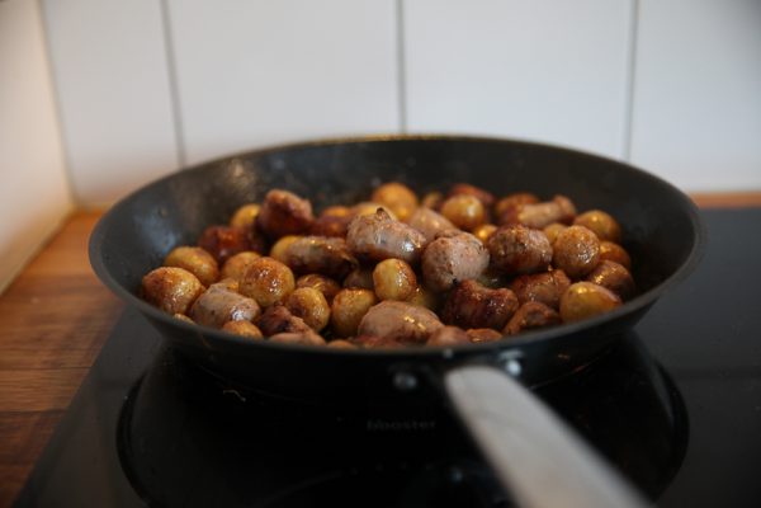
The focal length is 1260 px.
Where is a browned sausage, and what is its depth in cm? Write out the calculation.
Pixel: (400, 321)
Opposite edges: (362, 320), (443, 325)
Span in pixels = sqrt((443 - 362)^2 + (325 - 320)^2) = 81 px
True span: about 3.8 cm
Distance from the camera = focal length * true span / span in pixels = 1260 * 3.8 / 81 = 59.1 cm
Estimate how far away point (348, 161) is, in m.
0.801
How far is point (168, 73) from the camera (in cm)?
81.9
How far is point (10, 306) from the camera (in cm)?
72.9
